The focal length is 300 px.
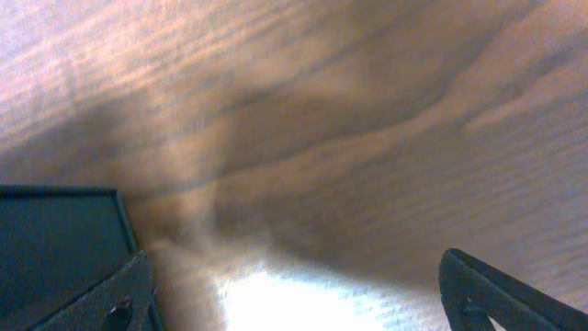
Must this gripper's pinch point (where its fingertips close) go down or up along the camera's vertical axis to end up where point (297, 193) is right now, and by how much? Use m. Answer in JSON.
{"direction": "up", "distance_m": 0.022}

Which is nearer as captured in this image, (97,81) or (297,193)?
(297,193)

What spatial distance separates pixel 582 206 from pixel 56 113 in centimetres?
24.4

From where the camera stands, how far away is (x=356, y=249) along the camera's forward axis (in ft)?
0.408

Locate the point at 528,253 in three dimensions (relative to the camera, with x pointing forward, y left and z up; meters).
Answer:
(0.113, -0.091, -0.034)

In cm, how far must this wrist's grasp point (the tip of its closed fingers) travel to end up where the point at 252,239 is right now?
4.2

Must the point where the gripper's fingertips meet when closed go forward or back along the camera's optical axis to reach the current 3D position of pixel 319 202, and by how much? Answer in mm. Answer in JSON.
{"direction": "forward", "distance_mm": 34}

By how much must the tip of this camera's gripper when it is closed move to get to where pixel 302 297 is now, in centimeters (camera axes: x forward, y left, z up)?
(3.2, -0.5, -2.2)

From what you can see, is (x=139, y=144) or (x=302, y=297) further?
(x=139, y=144)

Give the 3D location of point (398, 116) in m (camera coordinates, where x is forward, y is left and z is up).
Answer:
(0.126, -0.045, 0.020)

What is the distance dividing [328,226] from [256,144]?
0.048m

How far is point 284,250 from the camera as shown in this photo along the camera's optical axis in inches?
5.11

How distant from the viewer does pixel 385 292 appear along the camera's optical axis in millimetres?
121

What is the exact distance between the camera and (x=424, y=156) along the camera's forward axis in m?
0.122

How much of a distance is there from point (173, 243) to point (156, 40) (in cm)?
10.1

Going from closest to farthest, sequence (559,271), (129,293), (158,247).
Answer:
(129,293)
(559,271)
(158,247)

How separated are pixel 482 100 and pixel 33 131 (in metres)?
0.221

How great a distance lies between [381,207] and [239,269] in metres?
0.068

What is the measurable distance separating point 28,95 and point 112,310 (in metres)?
0.151

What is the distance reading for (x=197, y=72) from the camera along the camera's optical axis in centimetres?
14.5

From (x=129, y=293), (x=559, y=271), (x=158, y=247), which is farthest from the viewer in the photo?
(x=158, y=247)

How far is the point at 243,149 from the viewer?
0.137 m

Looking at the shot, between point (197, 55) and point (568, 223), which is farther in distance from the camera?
point (197, 55)

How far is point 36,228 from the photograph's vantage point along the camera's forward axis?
100 millimetres

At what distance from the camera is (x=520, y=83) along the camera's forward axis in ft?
0.387

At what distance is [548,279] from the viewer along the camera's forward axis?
11.1 cm

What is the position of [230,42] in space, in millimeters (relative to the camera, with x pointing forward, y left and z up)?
(143, 29, 58)
